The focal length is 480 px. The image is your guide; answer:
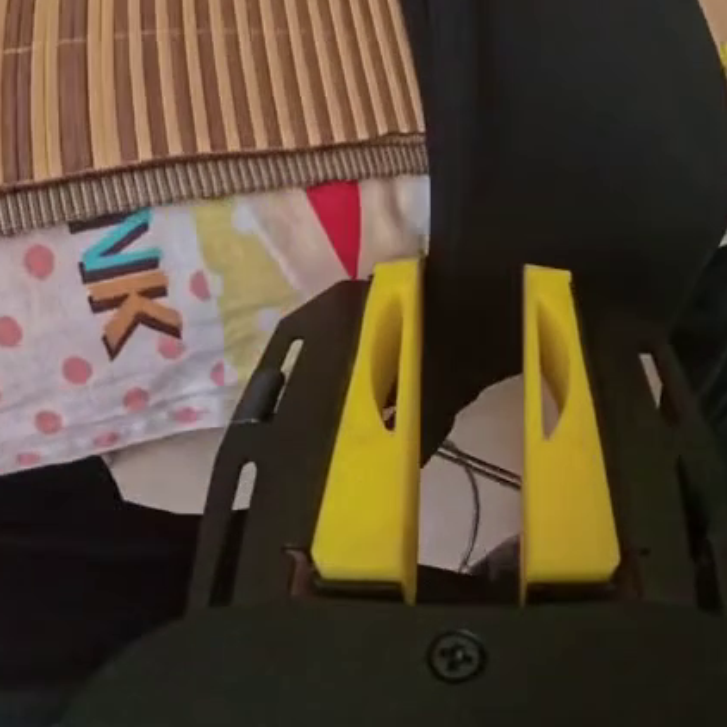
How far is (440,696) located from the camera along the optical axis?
0.049m

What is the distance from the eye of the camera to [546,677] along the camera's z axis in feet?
0.156

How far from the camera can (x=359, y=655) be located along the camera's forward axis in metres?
0.054

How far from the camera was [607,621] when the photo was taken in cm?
5.0

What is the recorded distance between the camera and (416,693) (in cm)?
4.9

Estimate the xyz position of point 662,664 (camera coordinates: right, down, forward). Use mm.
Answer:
(32, 37, 45)

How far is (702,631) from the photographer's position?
1.81 inches

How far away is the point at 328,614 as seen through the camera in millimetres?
58

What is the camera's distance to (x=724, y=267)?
463 mm

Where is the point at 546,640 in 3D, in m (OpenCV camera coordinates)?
(0.019, 0.033, 0.051)

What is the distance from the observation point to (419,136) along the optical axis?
0.184 metres
